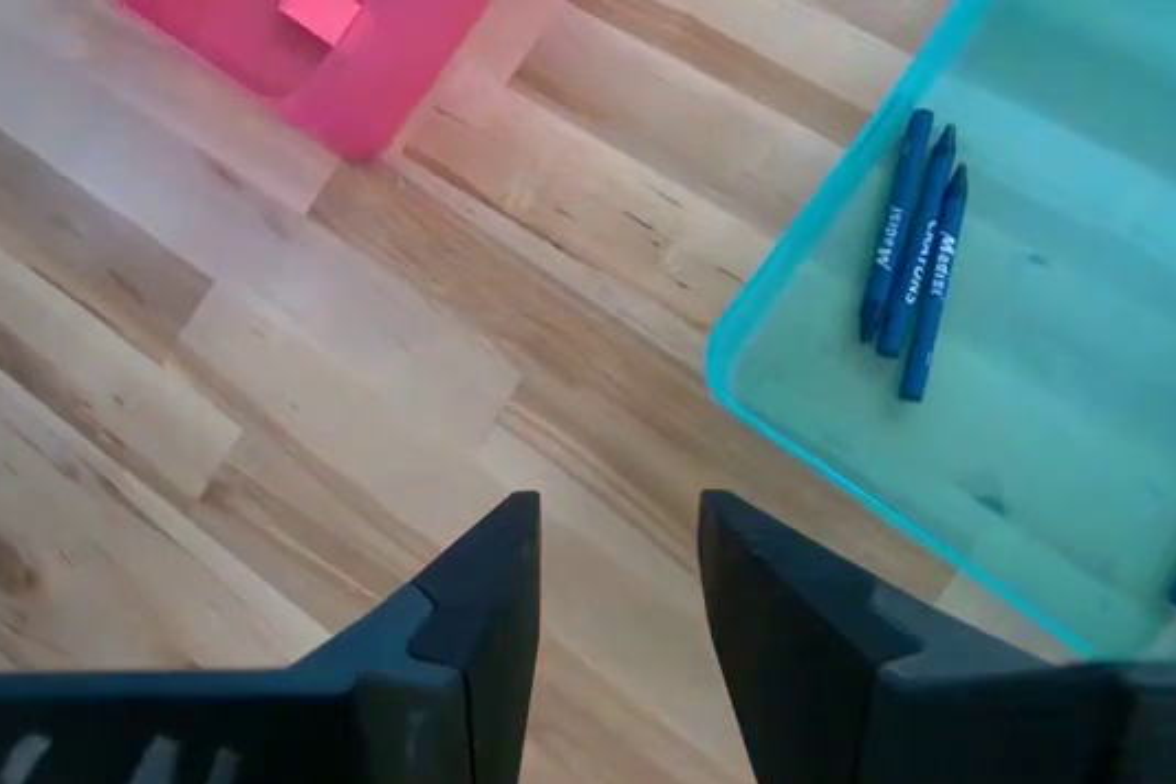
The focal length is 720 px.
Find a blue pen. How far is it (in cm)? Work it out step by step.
Pixel: (921, 122)
Opposite edges: (866, 343), (924, 110)
Apparent size = sqrt((924 - 866)^2 + (343 - 110)^2) = 240 px
True size: about 8.9 cm
Depth = focal length * true size / apparent size = 720 * 8.9 / 240 = 26.7 cm
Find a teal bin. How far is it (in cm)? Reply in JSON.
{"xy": [1053, 472], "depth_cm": 24.9}
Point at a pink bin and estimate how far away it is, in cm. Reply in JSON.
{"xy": [338, 58], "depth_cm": 23.8}
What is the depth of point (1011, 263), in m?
0.258
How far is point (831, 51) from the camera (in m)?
0.277
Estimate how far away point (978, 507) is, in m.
0.252
